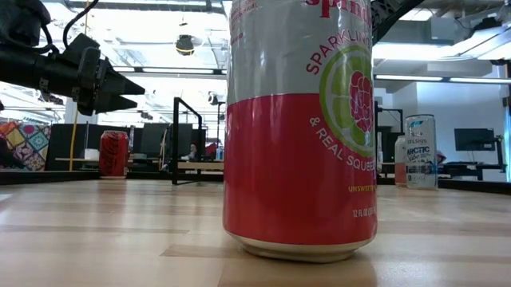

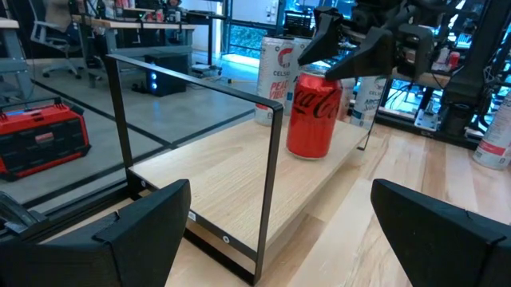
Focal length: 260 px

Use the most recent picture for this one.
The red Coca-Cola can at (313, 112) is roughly 65 millimeters across.
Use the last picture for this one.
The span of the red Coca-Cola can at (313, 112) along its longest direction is 121 millimeters.
